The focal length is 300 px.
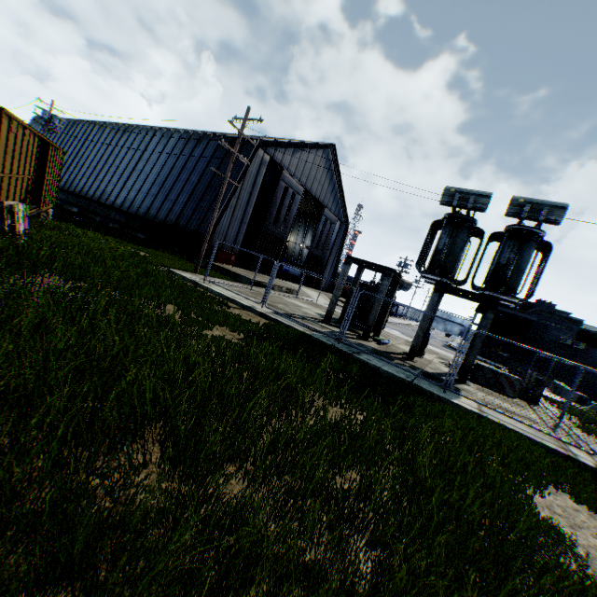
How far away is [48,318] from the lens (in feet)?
14.0

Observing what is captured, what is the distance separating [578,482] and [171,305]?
10.2 metres

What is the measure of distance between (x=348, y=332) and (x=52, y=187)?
17707 millimetres

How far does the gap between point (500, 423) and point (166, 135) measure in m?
36.0

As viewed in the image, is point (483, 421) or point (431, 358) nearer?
point (483, 421)

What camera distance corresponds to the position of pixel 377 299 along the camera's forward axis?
46.4ft

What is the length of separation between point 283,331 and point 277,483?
6.79 m

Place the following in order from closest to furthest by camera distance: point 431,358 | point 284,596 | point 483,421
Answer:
point 284,596, point 483,421, point 431,358

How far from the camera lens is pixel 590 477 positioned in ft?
20.2

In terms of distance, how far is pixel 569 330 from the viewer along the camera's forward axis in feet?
102

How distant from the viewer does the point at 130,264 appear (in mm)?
11312

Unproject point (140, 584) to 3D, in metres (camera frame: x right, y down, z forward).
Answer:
(-0.87, 1.57, 1.64)

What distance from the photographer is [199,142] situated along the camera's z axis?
28.3 metres

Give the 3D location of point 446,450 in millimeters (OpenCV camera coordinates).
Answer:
(2442, 2503, 4930)

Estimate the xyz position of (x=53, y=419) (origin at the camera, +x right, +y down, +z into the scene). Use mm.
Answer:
(-2065, 1019, 2518)

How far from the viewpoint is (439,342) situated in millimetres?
35031

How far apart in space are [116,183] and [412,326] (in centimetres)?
4670

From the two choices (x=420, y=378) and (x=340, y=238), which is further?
(x=340, y=238)

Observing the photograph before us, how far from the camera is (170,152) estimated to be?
29469 mm

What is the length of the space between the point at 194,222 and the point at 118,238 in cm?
614

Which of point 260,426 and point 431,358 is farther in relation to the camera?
point 431,358

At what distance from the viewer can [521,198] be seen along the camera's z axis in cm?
1118

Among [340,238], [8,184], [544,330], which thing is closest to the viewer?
[8,184]
